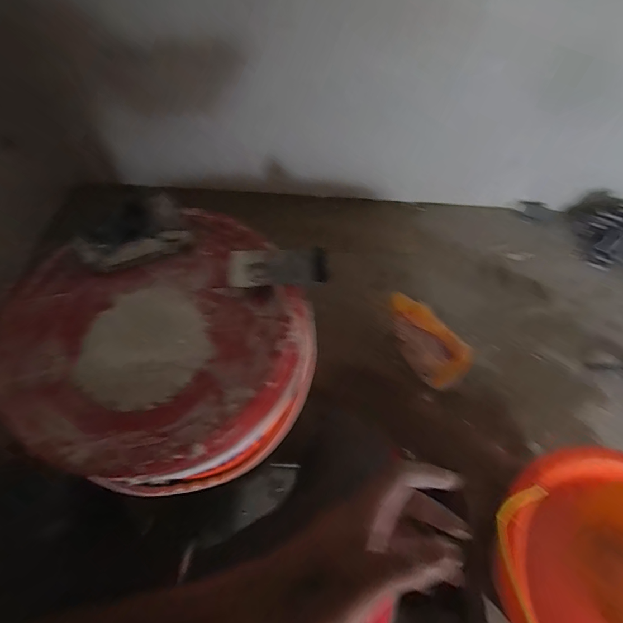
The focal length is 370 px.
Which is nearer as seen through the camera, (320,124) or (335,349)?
(335,349)

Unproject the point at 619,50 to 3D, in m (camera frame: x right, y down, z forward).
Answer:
(0.678, -0.578, 0.803)

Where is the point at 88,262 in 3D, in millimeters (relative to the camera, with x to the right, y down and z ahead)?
(-258, -56, 413)

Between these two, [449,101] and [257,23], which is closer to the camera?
[257,23]

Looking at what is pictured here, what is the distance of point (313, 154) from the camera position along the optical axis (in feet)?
3.285

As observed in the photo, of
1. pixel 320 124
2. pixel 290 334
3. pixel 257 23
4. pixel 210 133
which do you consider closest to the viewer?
pixel 290 334

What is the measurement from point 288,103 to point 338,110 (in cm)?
14.8

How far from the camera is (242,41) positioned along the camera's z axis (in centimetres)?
67.0

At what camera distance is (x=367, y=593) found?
221 millimetres

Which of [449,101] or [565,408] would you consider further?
[449,101]

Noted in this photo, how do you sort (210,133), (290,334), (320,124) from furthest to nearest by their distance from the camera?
(320,124)
(210,133)
(290,334)

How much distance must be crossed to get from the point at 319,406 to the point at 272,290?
0.462 meters

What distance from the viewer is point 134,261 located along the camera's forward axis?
1.367ft

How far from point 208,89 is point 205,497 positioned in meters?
0.792

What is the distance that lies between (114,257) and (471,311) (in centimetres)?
73.6

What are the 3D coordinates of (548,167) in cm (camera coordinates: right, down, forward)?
(63.2, -38.7, 98.7)

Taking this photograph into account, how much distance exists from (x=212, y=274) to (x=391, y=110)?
80.1 cm

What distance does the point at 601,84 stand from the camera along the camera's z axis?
852 mm

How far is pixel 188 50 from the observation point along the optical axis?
23.00 inches

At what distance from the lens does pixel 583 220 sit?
0.964 m

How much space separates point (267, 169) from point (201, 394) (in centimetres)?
77.4

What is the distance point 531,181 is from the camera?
3.333 ft

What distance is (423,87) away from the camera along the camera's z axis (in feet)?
3.050
